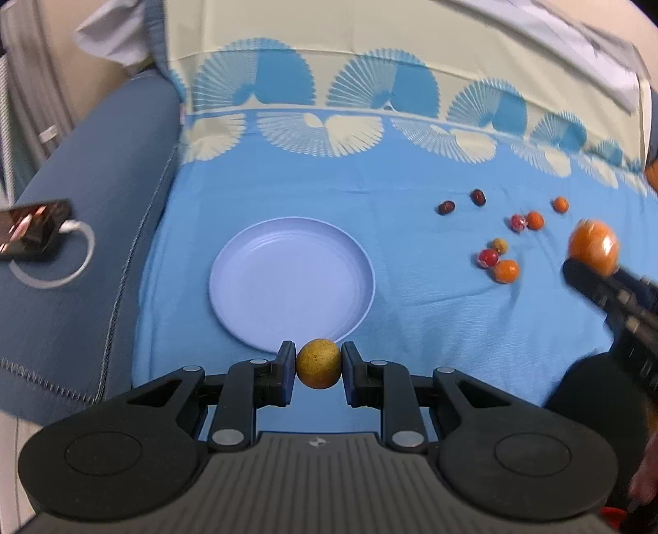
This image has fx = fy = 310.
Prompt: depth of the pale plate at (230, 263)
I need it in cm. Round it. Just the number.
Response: 38

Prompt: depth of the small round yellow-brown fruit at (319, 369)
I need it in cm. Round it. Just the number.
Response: 13

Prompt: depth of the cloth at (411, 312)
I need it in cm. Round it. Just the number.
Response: 37

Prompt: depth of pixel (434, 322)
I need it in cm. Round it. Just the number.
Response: 36

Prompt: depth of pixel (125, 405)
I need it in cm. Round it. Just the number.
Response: 6

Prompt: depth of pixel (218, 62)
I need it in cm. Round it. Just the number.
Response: 49

